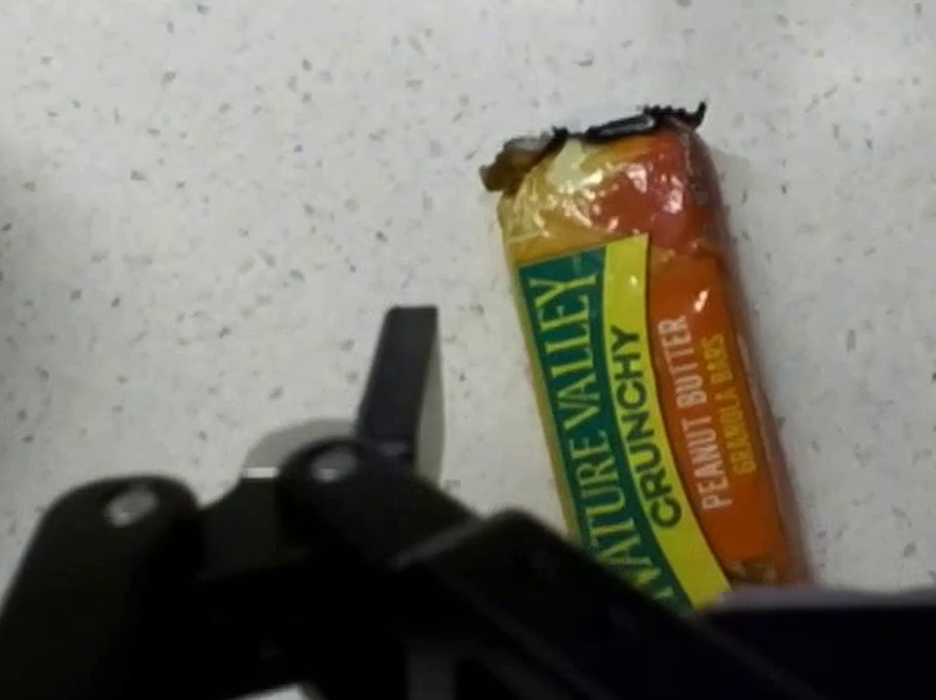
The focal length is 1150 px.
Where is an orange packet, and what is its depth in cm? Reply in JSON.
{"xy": [610, 215], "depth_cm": 20.9}
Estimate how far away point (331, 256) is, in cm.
23.6
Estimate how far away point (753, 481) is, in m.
0.20
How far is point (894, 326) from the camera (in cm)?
22.8
